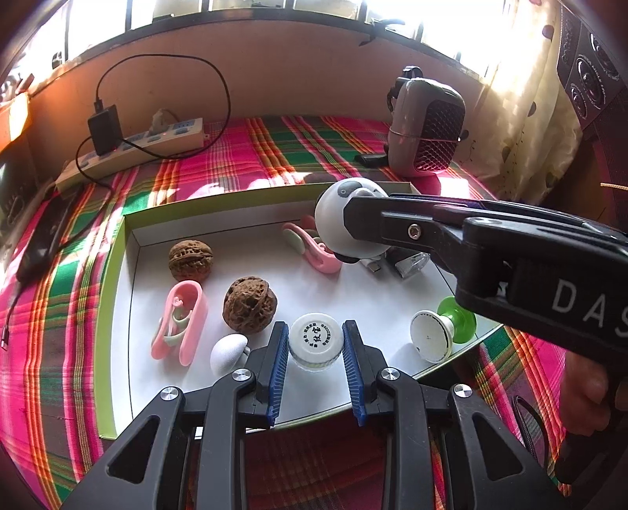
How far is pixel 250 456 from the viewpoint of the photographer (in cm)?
9.2

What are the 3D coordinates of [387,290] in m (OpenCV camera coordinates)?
(0.052, 0.017, 0.165)

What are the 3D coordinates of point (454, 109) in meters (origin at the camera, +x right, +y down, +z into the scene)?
(0.171, -0.191, 0.211)

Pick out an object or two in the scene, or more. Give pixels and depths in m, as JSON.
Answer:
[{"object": "white tray", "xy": [129, 274], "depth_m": 0.133}, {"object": "small white-capped jar", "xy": [314, 340], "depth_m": 0.108}]

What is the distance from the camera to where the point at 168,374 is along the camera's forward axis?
10.9 cm

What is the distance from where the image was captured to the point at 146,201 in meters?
0.195

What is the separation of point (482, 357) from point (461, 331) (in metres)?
0.048

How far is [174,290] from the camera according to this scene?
0.123 metres

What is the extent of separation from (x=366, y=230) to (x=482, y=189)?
1.201 feet

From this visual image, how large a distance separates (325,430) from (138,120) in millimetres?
496

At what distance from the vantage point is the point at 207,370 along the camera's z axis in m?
0.116

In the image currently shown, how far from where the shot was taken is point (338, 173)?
0.262m

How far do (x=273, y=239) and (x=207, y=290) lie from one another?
0.206 ft

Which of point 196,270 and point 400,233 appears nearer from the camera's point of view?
point 400,233

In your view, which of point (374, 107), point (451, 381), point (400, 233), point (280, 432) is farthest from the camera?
point (374, 107)

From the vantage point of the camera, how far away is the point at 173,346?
11.9 centimetres

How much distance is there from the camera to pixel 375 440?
10.4 cm

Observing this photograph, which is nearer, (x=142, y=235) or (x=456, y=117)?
(x=142, y=235)
